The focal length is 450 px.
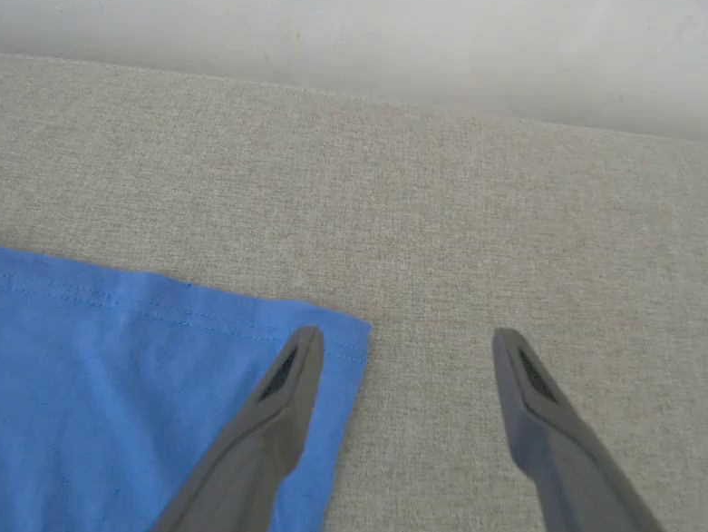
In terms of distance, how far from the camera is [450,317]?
21.1 centimetres

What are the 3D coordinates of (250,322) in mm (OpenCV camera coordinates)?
(-45, 25, 205)

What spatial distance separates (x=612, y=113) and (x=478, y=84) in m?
0.127

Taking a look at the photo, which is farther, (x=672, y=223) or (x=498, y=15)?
(x=498, y=15)

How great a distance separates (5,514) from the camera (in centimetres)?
17.2

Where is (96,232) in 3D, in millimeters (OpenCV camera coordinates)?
(-119, -15, 222)

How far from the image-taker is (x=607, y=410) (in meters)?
0.196

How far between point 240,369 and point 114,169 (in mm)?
125

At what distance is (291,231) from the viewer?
0.745ft

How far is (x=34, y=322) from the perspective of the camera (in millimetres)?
201

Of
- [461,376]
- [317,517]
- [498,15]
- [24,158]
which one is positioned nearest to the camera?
[317,517]

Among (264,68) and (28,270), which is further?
(264,68)

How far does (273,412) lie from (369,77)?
358 millimetres

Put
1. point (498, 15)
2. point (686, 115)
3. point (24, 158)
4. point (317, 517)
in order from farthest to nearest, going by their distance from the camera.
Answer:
point (686, 115), point (498, 15), point (24, 158), point (317, 517)

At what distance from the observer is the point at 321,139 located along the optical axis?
0.840 ft

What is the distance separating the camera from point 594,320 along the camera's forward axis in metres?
0.215

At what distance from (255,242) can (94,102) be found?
0.127 metres

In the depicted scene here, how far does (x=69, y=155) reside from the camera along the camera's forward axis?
0.243 meters

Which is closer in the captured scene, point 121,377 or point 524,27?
point 121,377

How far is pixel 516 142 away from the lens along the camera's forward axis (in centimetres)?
26.6

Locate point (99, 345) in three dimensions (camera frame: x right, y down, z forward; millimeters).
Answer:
(-105, 33, 197)

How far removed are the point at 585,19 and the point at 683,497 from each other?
0.306 m

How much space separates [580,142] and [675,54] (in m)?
0.137
